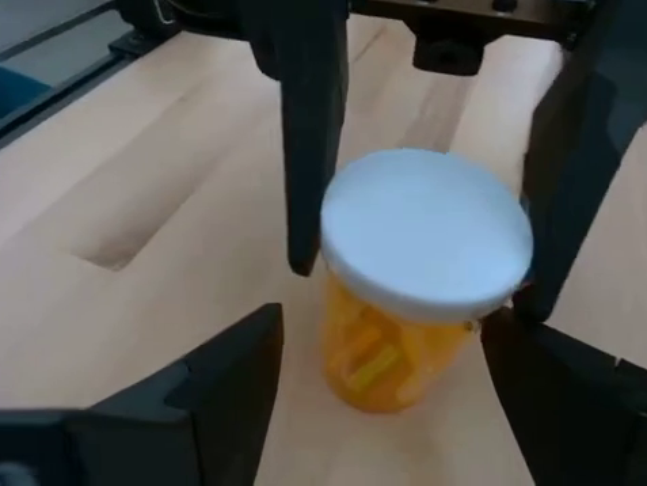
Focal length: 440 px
check: width of the white ribbed cap seen at (x=429, y=243) < 0.1 m? Yes or no? -> yes
If I'm looking through this camera, how far away is the white ribbed cap seen at (x=429, y=243)? (in m) Number only. -> 0.094
